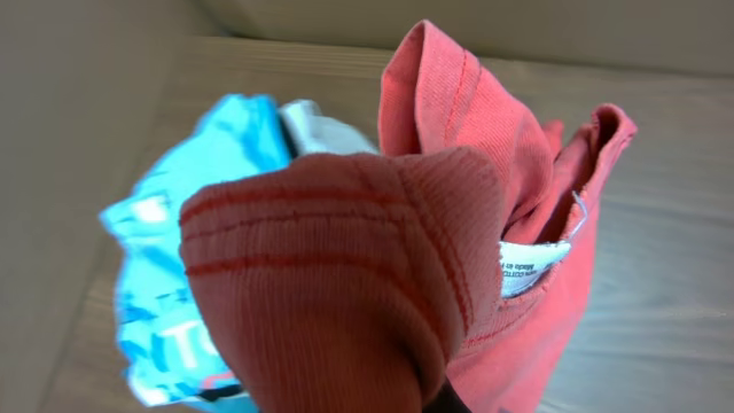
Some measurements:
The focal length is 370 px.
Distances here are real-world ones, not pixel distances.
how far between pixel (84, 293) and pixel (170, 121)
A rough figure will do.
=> 25 cm
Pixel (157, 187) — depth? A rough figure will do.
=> 33 cm
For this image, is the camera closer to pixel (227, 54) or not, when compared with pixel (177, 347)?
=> no
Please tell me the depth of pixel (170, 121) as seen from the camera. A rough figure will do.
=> 53 cm
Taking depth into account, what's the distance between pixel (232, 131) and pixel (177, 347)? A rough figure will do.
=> 17 cm
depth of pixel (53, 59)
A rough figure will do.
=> 39 cm
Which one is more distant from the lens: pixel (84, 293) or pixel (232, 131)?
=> pixel (84, 293)
